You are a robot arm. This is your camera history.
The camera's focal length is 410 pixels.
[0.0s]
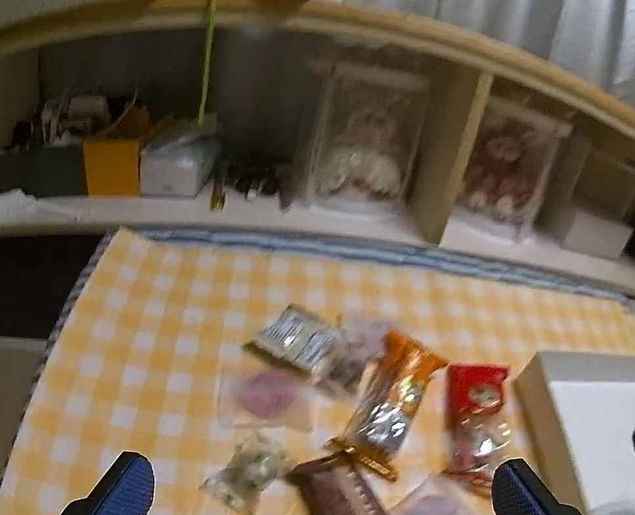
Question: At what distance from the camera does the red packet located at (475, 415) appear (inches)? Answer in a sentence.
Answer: The range from the camera to the red packet located at (475, 415) is 12.7in.

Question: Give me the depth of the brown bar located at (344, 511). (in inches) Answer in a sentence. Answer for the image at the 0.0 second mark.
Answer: The camera sees the brown bar located at (344, 511) at a depth of 9.7in.

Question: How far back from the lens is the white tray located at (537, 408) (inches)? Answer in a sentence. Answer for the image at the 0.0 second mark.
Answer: Along the camera's viewing axis, the white tray located at (537, 408) is 13.1in out.

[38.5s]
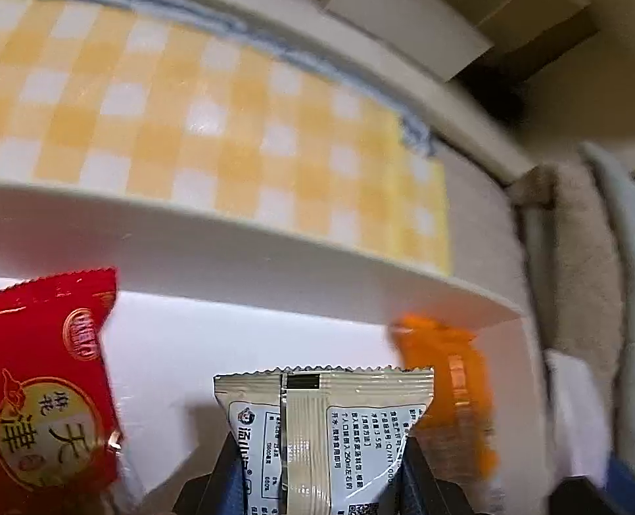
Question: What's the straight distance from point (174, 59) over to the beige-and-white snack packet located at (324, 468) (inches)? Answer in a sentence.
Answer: The vector from point (174, 59) to the beige-and-white snack packet located at (324, 468) has a length of 6.0in.

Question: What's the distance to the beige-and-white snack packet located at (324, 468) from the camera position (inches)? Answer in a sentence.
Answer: From the lens, the beige-and-white snack packet located at (324, 468) is about 3.6in away.

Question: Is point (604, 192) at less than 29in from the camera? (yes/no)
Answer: Yes.

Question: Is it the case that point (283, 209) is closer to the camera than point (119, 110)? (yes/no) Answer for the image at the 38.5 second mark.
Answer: No.

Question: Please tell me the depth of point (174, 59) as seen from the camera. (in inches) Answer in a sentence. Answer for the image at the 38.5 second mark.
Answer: The range from the camera to point (174, 59) is 5.8in.

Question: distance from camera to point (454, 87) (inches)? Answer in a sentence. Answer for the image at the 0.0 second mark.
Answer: The depth at point (454, 87) is 18.0in.

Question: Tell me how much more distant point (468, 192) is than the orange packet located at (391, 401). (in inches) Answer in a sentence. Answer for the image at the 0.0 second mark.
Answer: Taking the orange packet located at (391, 401) as the reference, point (468, 192) is farther away by 10.9in.

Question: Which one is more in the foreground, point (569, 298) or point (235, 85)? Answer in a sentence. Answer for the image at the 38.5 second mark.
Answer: Looking at point (569, 298) and point (235, 85), the camera sits closer to point (235, 85).

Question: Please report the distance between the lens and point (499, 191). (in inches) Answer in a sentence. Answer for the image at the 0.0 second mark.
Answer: The depth at point (499, 191) is 22.5in.

